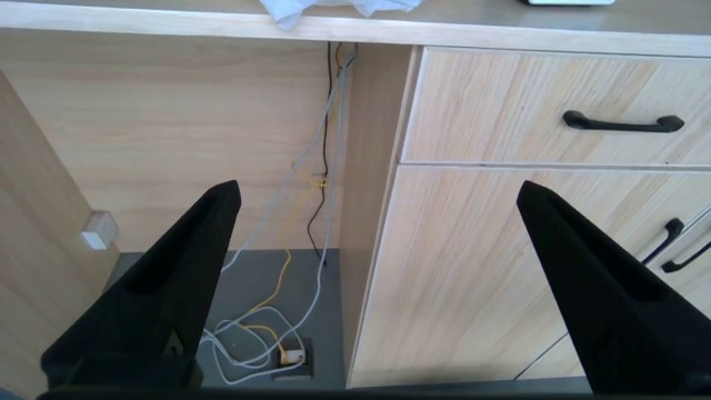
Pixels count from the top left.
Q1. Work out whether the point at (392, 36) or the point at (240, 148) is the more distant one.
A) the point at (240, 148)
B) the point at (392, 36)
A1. A)

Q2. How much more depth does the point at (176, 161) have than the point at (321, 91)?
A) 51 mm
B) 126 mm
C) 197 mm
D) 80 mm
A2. B)

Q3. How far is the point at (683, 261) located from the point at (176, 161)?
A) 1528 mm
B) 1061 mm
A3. B)

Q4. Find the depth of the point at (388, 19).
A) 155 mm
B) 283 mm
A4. B)

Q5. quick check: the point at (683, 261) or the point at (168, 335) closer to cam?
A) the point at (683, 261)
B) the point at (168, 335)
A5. B)

